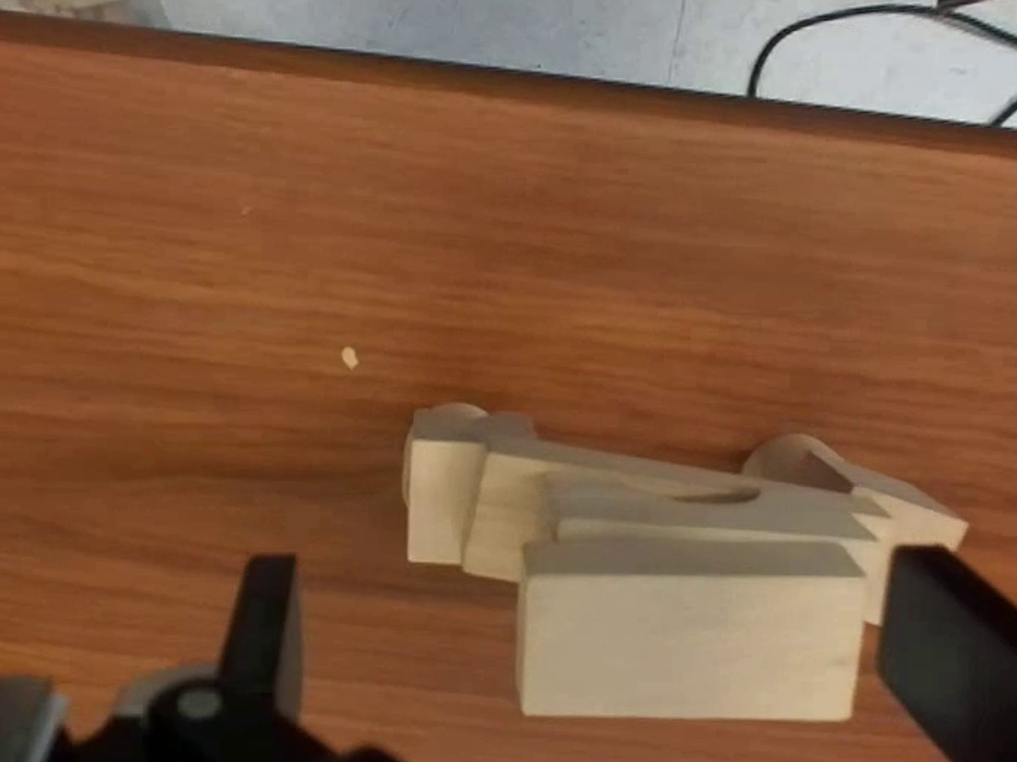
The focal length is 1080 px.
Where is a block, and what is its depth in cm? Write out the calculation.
Location: (679, 628)
Opposite edges: (519, 626), (862, 631)
Apparent size = sqrt((862 - 519)^2 + (631 - 626)^2) = 343 px
Real size ≈ 5.9 cm
Distance from the camera = focal length * real size / apparent size = 1080 * 5.9 / 343 = 18.6 cm
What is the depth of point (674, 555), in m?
0.194
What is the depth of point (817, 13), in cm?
103.0
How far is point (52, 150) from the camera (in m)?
0.295
